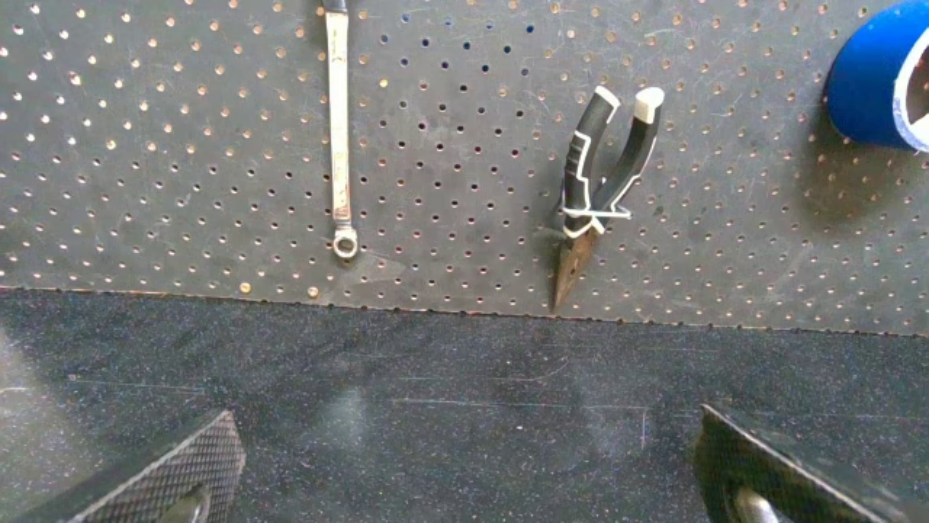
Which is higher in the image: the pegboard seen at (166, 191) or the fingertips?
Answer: The pegboard seen at (166, 191)
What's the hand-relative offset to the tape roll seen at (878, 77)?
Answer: Right by 23.8 cm; up by 4.8 cm; forward by 24.5 cm
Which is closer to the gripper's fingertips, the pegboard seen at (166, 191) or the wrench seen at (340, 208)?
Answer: The wrench
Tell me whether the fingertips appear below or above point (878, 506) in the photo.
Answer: Above
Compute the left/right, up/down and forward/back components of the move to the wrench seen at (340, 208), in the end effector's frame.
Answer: Left by 9.8 cm; down by 4.2 cm; forward by 24.3 cm
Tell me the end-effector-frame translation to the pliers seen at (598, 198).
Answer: Right by 8.2 cm; down by 2.9 cm; forward by 24.0 cm
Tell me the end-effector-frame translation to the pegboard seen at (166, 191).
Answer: Left by 22.3 cm; down by 3.0 cm; forward by 23.9 cm
